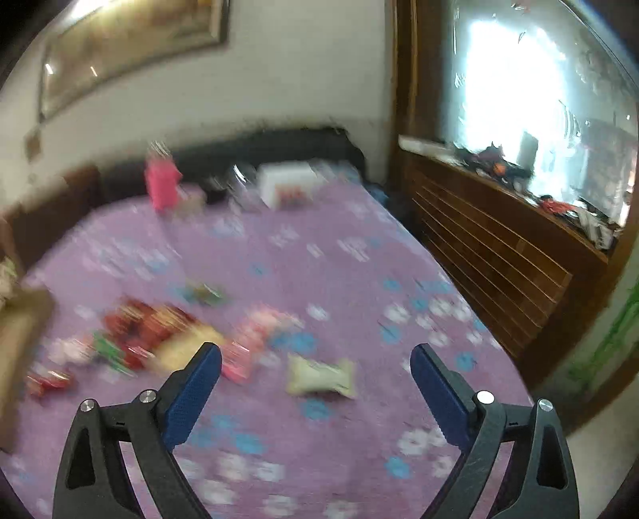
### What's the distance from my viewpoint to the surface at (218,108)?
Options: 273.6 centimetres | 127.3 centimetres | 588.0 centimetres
127.3 centimetres

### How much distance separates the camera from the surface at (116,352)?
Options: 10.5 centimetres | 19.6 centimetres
19.6 centimetres

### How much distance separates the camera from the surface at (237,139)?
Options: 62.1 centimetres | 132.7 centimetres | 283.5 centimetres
132.7 centimetres

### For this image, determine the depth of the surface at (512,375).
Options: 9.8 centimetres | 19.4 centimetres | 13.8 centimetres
19.4 centimetres

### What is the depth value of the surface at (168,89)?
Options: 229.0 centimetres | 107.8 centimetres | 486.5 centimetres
107.8 centimetres

